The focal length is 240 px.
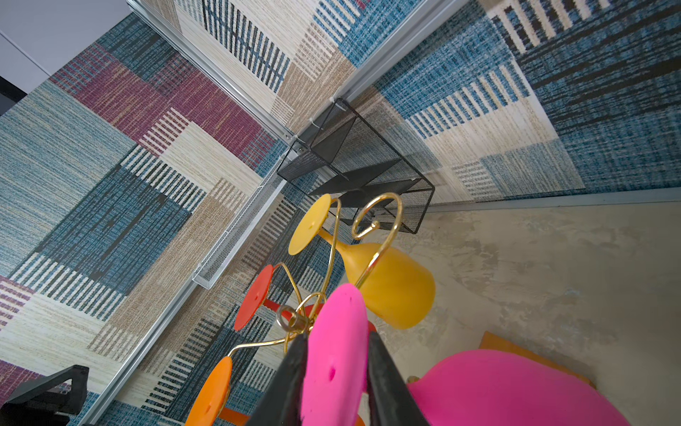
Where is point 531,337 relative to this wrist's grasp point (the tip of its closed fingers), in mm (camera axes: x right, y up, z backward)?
(280, -119, -248)

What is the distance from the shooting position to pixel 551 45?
293 mm

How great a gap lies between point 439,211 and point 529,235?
23.1 cm

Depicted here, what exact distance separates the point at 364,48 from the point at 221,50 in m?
0.443

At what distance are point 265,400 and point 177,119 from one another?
0.842 metres

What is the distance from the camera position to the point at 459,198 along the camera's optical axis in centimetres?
61.2

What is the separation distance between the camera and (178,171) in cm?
70.4

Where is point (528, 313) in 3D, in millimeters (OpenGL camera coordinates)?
(290, -146, -361)

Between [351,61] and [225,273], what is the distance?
0.657m

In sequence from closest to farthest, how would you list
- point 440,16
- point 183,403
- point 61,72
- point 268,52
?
point 440,16, point 268,52, point 61,72, point 183,403

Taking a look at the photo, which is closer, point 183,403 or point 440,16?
point 440,16

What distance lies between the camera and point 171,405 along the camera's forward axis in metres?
0.678

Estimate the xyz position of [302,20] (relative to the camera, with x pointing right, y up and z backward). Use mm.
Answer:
(-62, 323, -435)

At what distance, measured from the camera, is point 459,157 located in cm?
51.3

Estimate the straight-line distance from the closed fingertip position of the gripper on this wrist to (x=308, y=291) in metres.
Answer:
0.813

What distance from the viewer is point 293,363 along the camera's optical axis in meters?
0.075

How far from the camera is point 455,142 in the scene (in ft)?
1.604

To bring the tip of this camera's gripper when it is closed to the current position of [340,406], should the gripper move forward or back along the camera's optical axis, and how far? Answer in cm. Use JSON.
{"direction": "back", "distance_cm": 2.1}

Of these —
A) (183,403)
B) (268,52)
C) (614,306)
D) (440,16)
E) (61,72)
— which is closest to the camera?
(440,16)

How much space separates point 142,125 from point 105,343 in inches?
21.59

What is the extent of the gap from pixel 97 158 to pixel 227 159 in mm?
313

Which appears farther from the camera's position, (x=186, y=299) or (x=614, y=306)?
(x=186, y=299)

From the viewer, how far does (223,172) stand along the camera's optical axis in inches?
29.93

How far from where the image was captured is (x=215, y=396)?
20.8cm

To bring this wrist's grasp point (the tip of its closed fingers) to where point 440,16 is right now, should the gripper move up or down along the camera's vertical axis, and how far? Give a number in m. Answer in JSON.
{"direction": "up", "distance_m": 0.250}

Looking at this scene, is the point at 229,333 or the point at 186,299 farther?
the point at 229,333

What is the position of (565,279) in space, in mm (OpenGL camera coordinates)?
(335, -95, -350)
